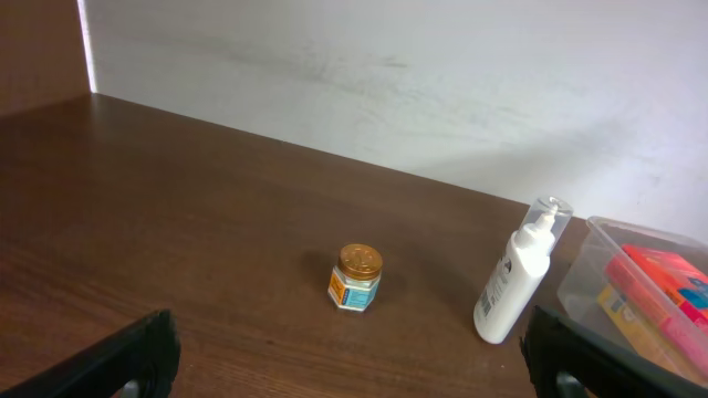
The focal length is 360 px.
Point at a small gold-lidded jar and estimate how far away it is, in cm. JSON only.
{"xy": [355, 278], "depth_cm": 31.1}
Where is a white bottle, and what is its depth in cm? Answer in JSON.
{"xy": [522, 265], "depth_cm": 29.0}
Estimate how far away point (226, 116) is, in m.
0.64
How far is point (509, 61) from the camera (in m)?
0.54
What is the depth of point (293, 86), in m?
0.60
